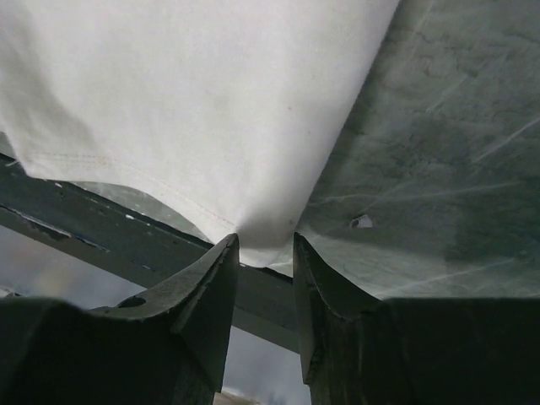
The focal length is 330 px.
Depth comparison between pixel <23, 45> and pixel <279, 263>: which is farther?
pixel <279, 263>
Depth comparison between pixel <218, 105> and pixel <477, 388>: which is farther?
pixel <218, 105>
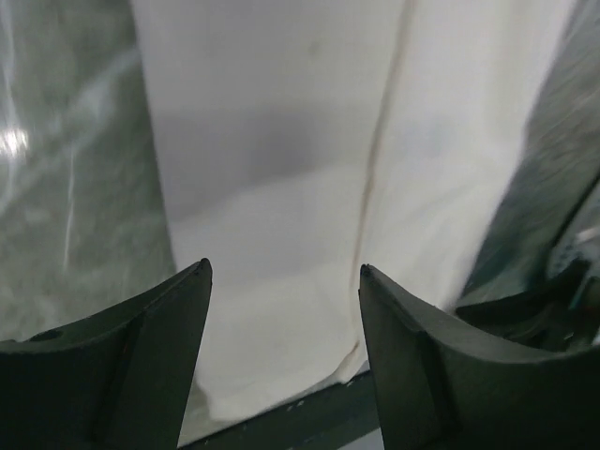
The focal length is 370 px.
Depth comparison between pixel <53, 130> and the pale cloth at <282, 141>: which is farther?
the pale cloth at <282, 141>
Depth comparison between pixel <238, 381> and pixel <110, 89>: which is farther?
pixel <238, 381>
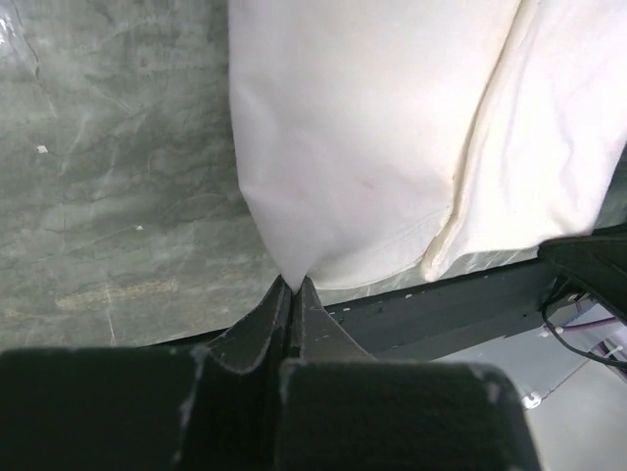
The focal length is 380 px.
Depth comparison between pixel <30, 188> and the cloth at <372, 147>: which is farther?
the cloth at <372, 147>
Depth comparison between pixel <457, 264> and pixel <148, 54>: which is farther?
pixel <457, 264>
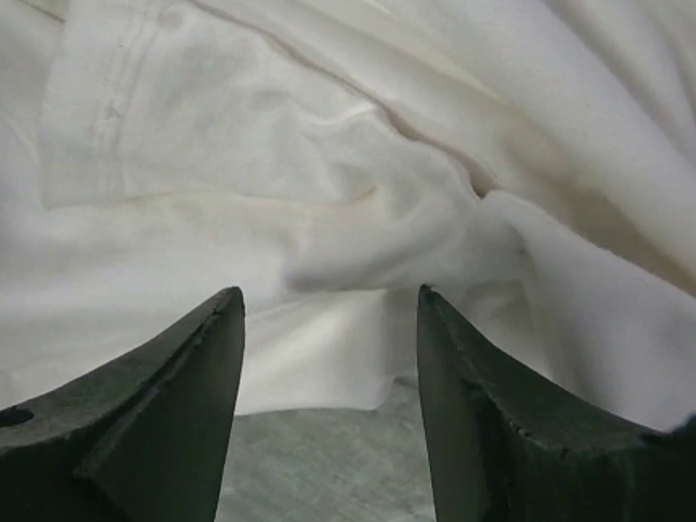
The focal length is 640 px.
Depth comparison between the shirt at <354, 83> and pixel <158, 141>: which is farther?
pixel <158, 141>
Depth comparison between pixel <124, 329> and pixel <281, 119>: which is farther?
pixel <124, 329>
